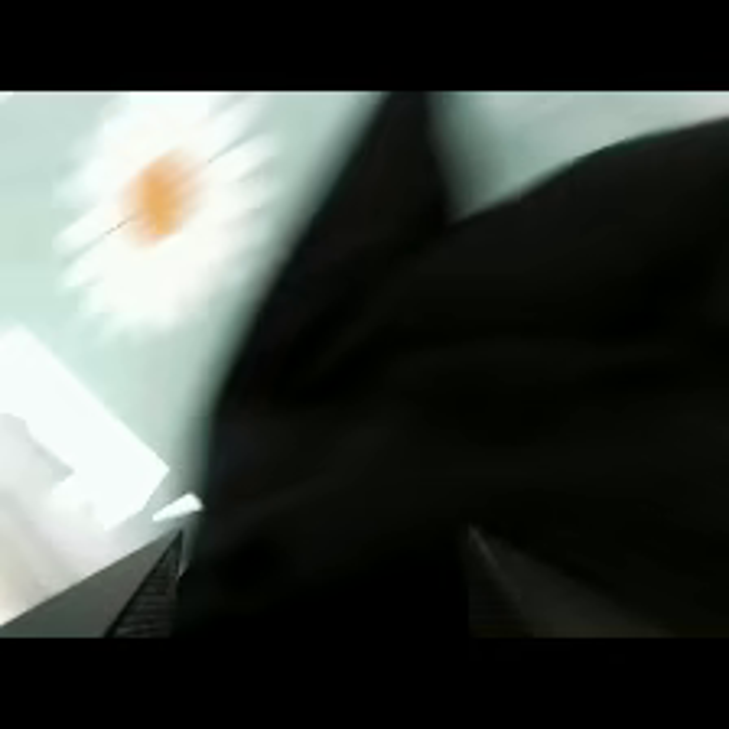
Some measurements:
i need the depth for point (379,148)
0.310m, roughly.
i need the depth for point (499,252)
0.275m, roughly.
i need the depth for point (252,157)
0.343m, roughly.
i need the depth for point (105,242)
0.390m, roughly.
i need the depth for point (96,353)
0.398m, roughly.
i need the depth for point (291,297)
0.316m, roughly.
